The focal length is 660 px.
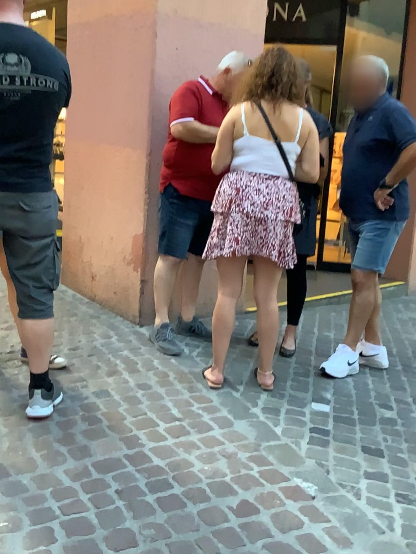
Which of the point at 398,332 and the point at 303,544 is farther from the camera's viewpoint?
the point at 398,332

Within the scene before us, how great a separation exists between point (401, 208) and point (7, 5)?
2222 millimetres

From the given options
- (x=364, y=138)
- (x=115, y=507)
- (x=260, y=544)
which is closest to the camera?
(x=260, y=544)

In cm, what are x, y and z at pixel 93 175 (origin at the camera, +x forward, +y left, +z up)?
(420, 73, 66)

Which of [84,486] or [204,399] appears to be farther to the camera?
[204,399]

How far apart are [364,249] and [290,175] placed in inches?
31.0

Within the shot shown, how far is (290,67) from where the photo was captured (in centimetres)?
309

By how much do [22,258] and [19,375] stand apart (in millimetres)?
657

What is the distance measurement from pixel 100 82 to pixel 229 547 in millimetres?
3062

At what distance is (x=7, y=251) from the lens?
2603 millimetres

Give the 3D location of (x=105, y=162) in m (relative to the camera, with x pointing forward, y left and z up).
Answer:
(4.08, 0.64, 0.71)

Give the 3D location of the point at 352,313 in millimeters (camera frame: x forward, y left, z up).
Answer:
(3621, -790, -199)

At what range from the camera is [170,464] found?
2.35 meters

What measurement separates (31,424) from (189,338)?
135 centimetres

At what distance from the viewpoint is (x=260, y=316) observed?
331 cm

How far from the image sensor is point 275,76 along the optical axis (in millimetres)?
3012

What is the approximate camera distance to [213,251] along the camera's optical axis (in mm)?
3079

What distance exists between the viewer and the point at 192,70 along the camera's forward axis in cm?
388

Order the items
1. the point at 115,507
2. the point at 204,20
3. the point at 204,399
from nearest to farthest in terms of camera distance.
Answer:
the point at 115,507, the point at 204,399, the point at 204,20

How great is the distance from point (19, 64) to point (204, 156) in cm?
137

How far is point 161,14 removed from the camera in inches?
144

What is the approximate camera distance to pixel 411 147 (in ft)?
11.3

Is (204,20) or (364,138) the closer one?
(364,138)
